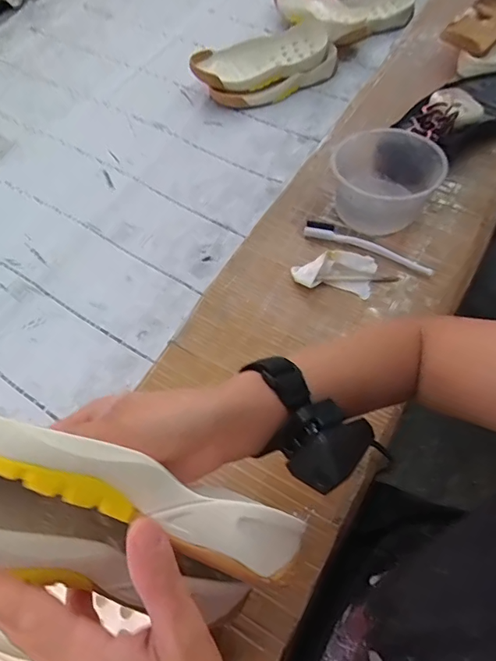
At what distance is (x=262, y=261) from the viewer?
61.0 centimetres

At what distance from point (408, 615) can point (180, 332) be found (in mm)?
372

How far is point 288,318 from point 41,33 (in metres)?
0.96

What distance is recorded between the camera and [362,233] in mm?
645

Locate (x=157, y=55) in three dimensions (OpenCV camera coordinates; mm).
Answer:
(-189, -555, 989)

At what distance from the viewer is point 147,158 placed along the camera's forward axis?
805 millimetres

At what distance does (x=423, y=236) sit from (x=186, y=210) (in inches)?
13.59

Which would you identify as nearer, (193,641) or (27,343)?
(193,641)

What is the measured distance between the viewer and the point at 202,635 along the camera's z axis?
0.17m

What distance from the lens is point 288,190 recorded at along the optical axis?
69.6 centimetres

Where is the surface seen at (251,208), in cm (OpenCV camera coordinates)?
(0.3, -18.6, 74.0)

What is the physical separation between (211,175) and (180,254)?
0.595ft

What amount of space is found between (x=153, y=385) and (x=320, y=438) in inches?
11.33

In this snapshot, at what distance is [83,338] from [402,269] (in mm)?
417

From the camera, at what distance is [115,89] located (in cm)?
91.7

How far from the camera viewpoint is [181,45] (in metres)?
1.04

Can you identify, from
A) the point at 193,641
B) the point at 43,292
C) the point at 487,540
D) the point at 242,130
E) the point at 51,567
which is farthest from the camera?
the point at 242,130

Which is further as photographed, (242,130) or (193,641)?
(242,130)

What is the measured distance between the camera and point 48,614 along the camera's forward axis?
0.16m

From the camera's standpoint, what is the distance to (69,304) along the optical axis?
0.62m

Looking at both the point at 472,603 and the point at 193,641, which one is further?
the point at 472,603

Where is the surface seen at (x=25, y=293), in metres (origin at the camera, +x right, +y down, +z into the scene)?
(-0.312, -0.049, 0.625)

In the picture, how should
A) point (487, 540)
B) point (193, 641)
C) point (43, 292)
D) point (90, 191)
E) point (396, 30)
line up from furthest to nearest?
1. point (396, 30)
2. point (90, 191)
3. point (43, 292)
4. point (487, 540)
5. point (193, 641)
